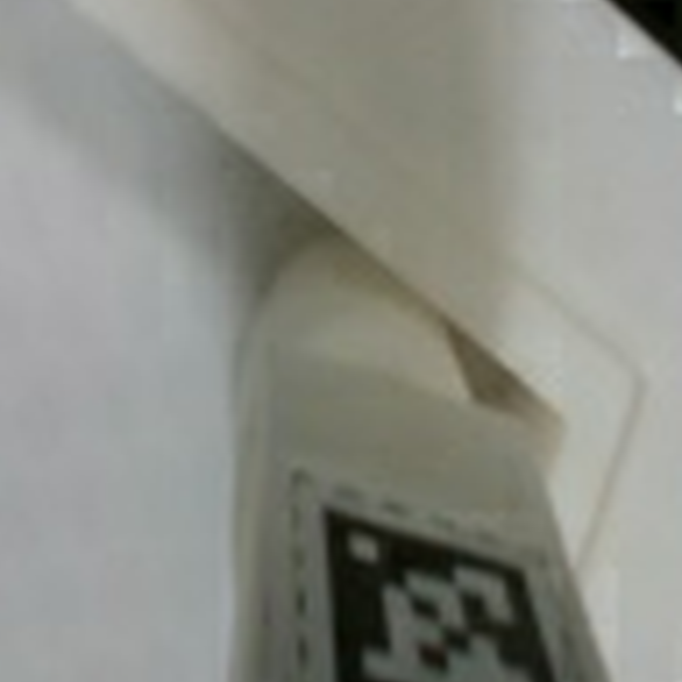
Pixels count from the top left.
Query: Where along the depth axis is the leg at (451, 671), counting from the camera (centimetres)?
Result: 9.2 cm
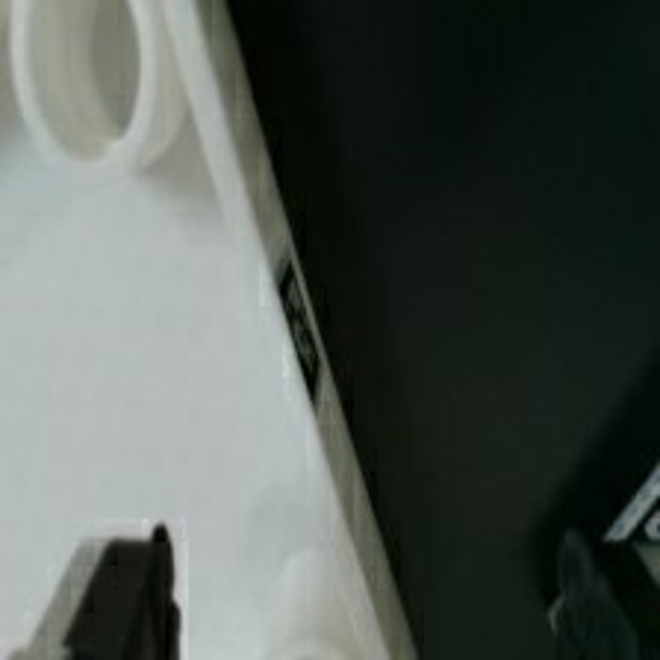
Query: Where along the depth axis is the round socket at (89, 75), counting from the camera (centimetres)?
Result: 12.7 cm
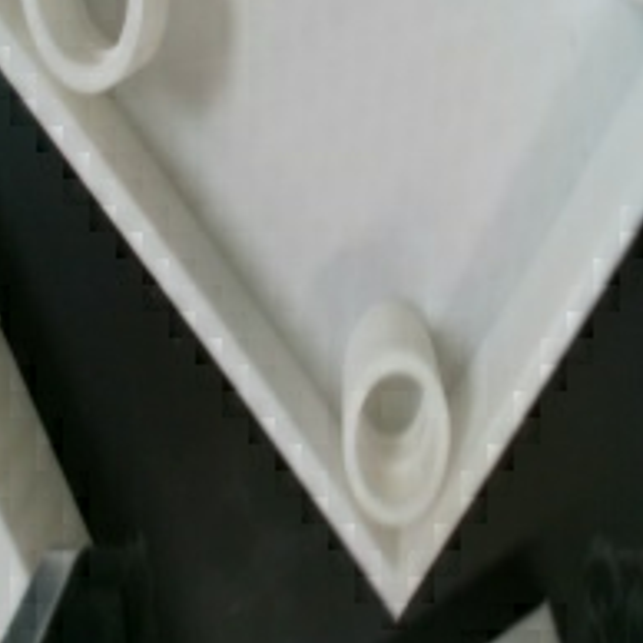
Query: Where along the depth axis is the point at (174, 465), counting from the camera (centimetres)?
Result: 19.7 cm
